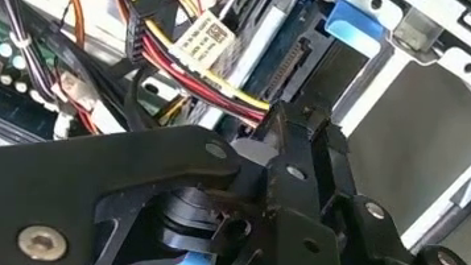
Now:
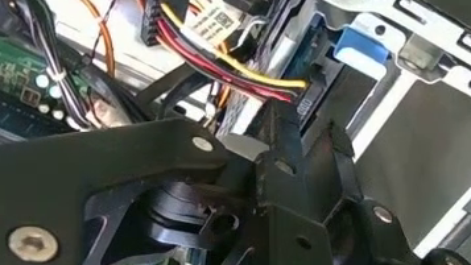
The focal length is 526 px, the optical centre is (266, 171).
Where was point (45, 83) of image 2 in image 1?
[8, 53]
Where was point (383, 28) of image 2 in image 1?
[379, 1]
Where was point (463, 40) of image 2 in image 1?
[465, 18]
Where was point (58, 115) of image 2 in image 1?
[21, 87]
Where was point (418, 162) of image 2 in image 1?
[399, 153]
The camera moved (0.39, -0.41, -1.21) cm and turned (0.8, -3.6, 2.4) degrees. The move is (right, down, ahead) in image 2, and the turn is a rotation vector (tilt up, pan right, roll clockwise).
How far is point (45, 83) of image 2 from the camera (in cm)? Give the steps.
Same point in image 1: (8, 53)
Lens distortion: small
Corrected for the turn = (8, 53) rotated by (-0.8, 3.6, -2.4) degrees = (44, 74)
Disparity in y = 74 - 83 = -9 px, too small to triangulate
Estimated depth ≈ 31.6 cm
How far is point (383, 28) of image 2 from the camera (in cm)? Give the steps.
Same point in image 1: (379, 1)
Lens distortion: small
Corrected for the turn = (379, 1) rotated by (-0.8, 3.6, -2.4) degrees = (406, 1)
Disparity in y = 1 - 28 = -27 px
Pixels from centre = 1 - 171 = -170 px
Depth = (focal length * move down - pixels from centre * move ahead) / disparity = (526 * (-0.41) - (-170) * (-1.21)) / (-27) = (-215.66 - 205.7) / (-27) = -421.36 / (-27) = 15.6 cm
